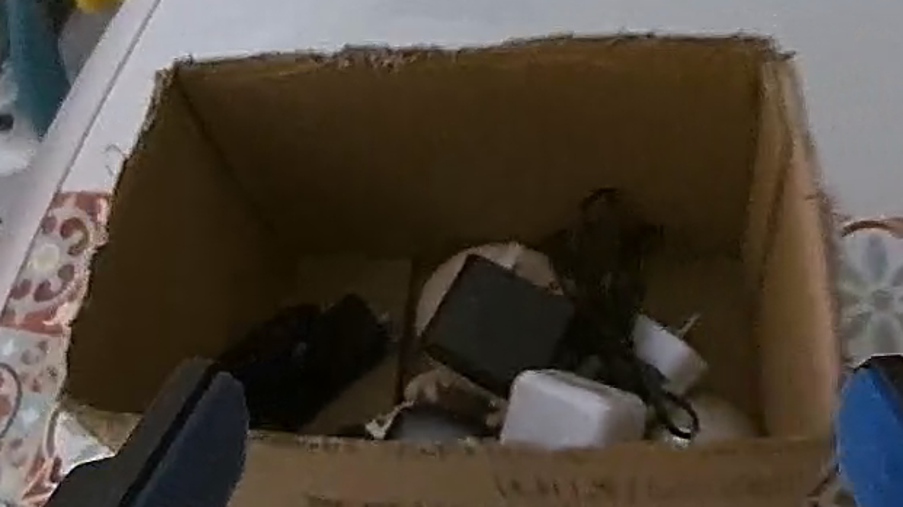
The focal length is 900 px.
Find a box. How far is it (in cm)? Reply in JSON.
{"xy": [265, 177], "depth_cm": 37.1}
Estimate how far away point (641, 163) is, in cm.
35.2
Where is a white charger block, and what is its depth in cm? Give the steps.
Position in the image: (556, 407)
Endpoints: (508, 408), (646, 408)
Span in the image = 646 − 508 = 138 px
Real span ≈ 4.8 cm
Depth = focal length × real span / span in the image = 900 × 4.8 / 138 = 31.3 cm
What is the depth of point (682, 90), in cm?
31.9
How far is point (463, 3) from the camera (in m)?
0.569
